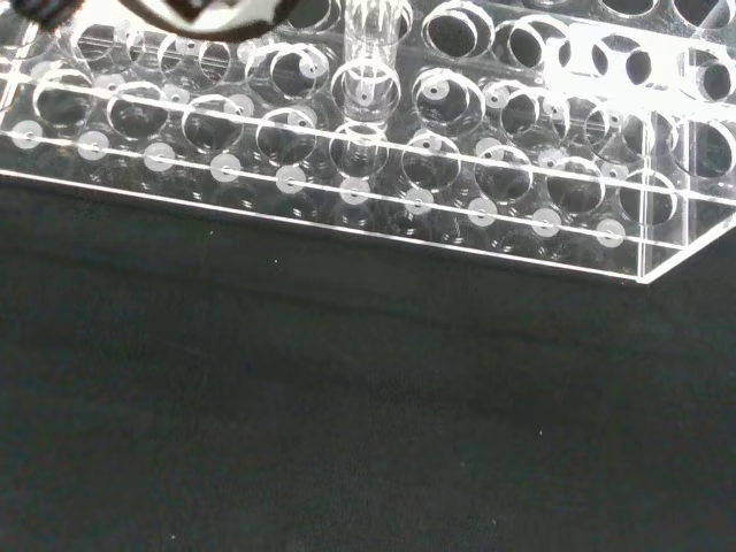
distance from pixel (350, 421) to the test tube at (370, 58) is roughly 12 centimetres
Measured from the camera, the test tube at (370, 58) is 21 centimetres away.
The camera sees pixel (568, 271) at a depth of 26 centimetres.
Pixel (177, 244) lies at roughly 25 centimetres from the camera.
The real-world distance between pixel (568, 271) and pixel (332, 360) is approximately 9 centimetres.
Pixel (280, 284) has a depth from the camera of 25 centimetres.
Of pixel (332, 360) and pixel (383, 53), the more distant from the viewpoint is pixel (332, 360).
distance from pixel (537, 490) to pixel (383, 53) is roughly 15 centimetres
